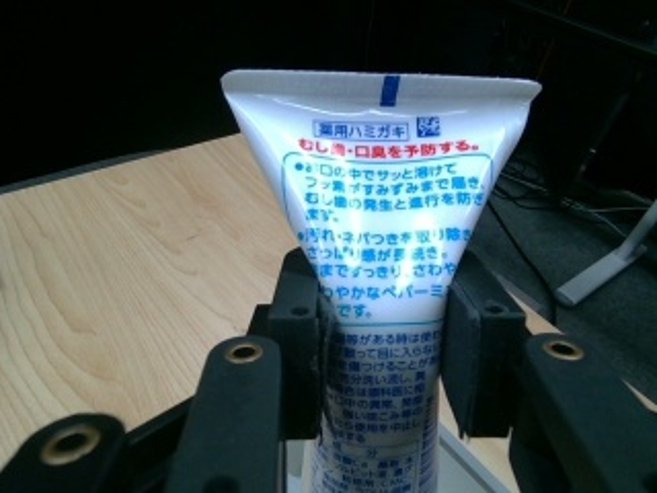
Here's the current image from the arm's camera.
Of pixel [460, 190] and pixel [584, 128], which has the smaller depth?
pixel [460, 190]
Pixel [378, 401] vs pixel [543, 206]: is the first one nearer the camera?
yes
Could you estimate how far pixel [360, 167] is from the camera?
8.3 centimeters
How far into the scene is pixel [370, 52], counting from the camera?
140.2 centimeters
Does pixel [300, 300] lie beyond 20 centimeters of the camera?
no
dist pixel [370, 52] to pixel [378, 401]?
146.9 centimeters
